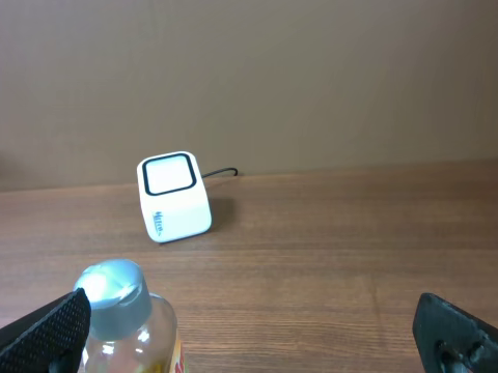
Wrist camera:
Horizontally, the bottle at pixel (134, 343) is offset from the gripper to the left.
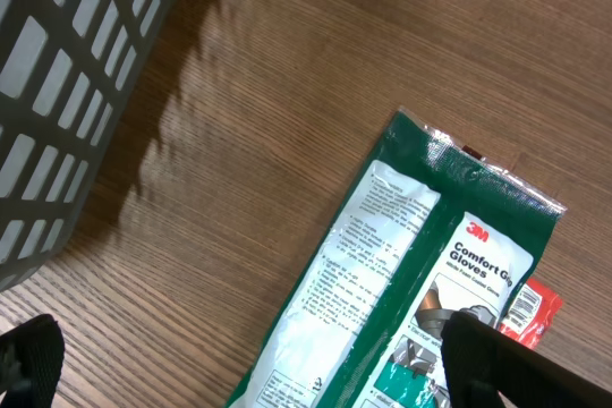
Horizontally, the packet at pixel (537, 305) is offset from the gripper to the right.
